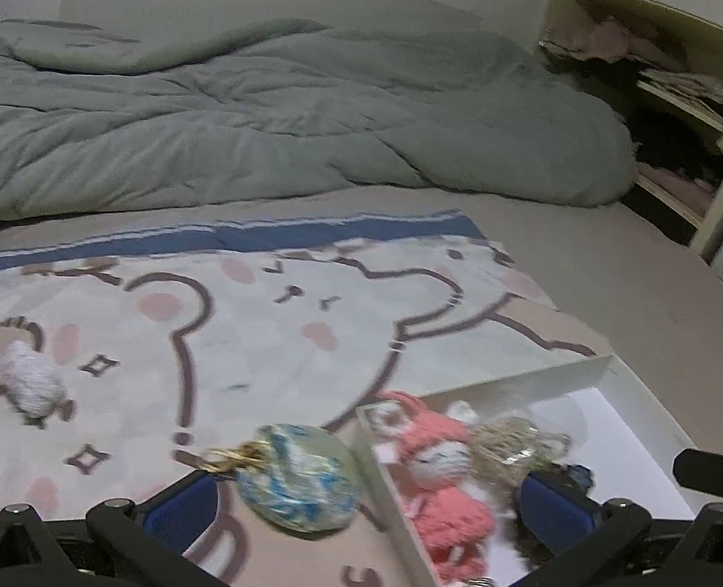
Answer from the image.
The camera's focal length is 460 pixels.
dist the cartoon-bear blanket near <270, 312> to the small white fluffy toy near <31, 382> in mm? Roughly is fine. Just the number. 252
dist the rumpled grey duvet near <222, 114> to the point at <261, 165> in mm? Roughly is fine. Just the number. 126
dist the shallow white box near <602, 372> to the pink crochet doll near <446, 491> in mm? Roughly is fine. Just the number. 284
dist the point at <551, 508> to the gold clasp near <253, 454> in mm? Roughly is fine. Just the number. 243
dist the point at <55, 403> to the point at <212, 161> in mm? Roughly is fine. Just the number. 463
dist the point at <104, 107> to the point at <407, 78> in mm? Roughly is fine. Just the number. 658
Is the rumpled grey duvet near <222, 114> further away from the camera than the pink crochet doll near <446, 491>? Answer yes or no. Yes.
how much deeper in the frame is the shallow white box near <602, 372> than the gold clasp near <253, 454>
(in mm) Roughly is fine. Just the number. 168
